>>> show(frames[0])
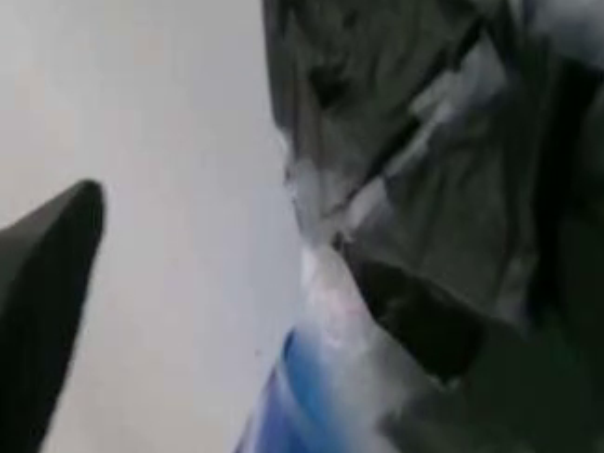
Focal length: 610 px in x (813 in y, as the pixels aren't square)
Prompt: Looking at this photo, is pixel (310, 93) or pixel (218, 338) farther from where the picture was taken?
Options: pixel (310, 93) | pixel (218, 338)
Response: pixel (218, 338)

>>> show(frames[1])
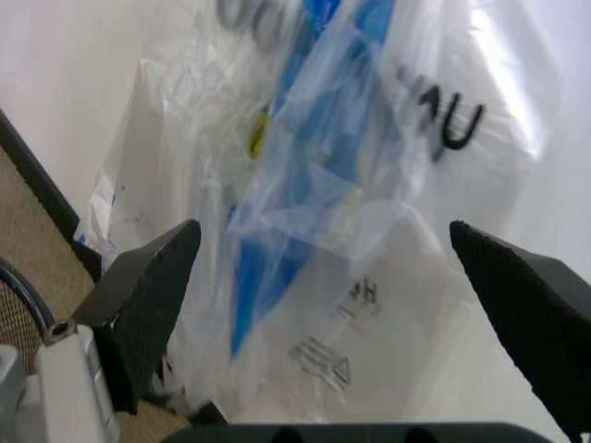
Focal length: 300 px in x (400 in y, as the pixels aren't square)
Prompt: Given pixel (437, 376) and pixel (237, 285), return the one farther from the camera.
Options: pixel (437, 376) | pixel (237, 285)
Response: pixel (237, 285)

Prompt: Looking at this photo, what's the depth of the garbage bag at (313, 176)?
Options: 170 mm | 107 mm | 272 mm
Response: 272 mm

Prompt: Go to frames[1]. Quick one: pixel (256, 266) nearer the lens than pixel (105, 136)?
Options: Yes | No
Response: Yes

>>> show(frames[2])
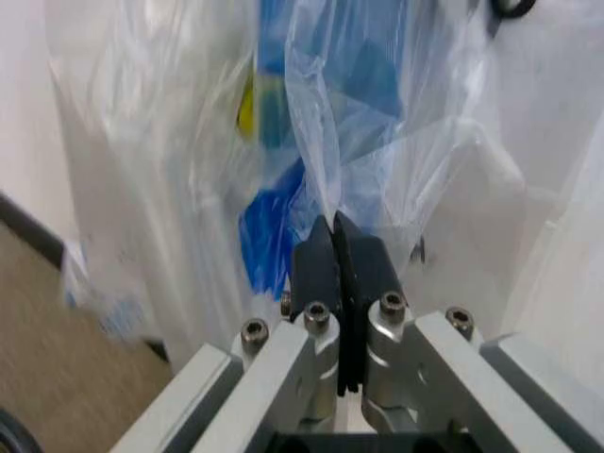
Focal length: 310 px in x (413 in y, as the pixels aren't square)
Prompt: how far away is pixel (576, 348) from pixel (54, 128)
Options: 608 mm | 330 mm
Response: 608 mm

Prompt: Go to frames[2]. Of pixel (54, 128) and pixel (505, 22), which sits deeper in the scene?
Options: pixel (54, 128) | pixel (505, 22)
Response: pixel (54, 128)

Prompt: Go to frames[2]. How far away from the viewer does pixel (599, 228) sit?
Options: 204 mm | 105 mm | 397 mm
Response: 204 mm

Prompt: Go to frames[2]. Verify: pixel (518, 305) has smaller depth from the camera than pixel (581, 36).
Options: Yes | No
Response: No

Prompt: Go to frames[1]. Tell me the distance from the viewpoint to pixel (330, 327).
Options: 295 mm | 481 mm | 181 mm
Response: 295 mm

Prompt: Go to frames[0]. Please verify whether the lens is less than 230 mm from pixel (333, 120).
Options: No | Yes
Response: Yes

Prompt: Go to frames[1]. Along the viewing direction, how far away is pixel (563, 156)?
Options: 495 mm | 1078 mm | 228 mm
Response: 228 mm

